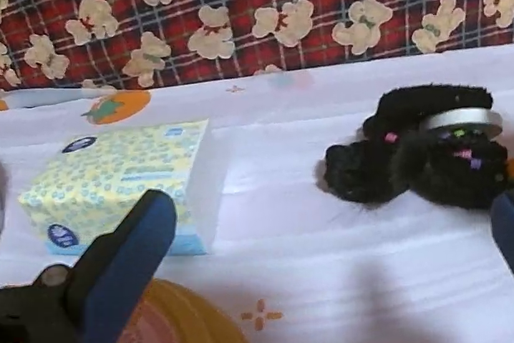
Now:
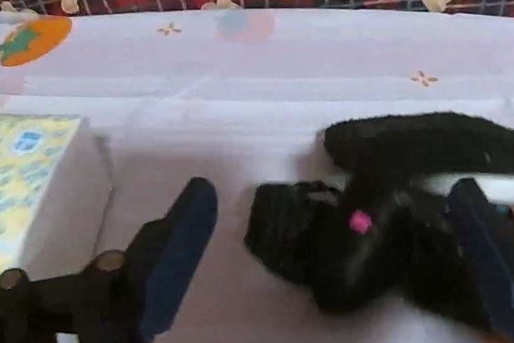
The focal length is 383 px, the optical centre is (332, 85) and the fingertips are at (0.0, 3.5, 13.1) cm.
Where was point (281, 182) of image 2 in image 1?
[340, 145]
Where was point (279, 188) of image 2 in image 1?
[340, 148]
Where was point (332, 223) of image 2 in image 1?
[376, 150]
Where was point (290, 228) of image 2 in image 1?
[351, 164]
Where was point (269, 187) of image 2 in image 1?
[333, 148]
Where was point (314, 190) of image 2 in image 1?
[366, 143]
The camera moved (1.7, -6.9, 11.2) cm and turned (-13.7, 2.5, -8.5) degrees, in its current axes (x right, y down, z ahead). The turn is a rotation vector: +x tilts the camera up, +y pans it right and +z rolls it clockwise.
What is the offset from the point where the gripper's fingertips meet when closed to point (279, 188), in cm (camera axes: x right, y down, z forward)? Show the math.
Same point in image 1: (340, 148)
Lens distortion: small
Without the rotation = (340, 148) rotated by (13.7, -2.5, 8.5) degrees = (321, 55)
Shift in y = 55 - 188 = -133 px
Pixels from centre = 55 - 85 = -30 px
Depth = (focal length * move down - pixels from centre * move ahead) / shift = (383 * (-6.9) - (-30) * 11.2) / (-133) = (-2642.7 - (-336)) / (-133) = -2306.7 / (-133) = 17.3 cm
Right of the camera = (x - centre x) * depth / focal length = (279 - 332) * 17.3 / 383 = -2.4 cm
Down from the camera = (y - centre y) * depth / focal length = (188 - 85) * 17.3 / 383 = 4.7 cm
From the fingertips = (right, down, depth) - fingertips = (-2.4, 4.7, 17.3) - (0.0, 3.5, 13.1) = (-2.4, 1.2, 4.2) cm
Between the fingers? no
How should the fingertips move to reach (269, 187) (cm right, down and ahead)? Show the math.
Same point in image 1: (333, 148)
Lens distortion: small
Without the rotation = (333, 148) rotated by (13.7, -2.5, 8.5) degrees = (314, 54)
Shift in y = 54 - 187 = -133 px
Pixels from centre = 54 - 85 = -31 px
Depth = (focal length * move down - pixels from centre * move ahead) / shift = (383 * (-6.9) - (-31) * 11.2) / (-133) = (-2642.7 - (-347.2)) / (-133) = -2295.5 / (-133) = 17.3 cm
Right of the camera = (x - centre x) * depth / focal length = (269 - 332) * 17.3 / 383 = -2.8 cm
Down from the camera = (y - centre y) * depth / focal length = (187 - 85) * 17.3 / 383 = 4.6 cm
From the fingertips = (right, down, depth) - fingertips = (-2.8, 4.6, 17.3) - (0.0, 3.5, 13.1) = (-2.8, 1.1, 4.2) cm
Between the fingers? no
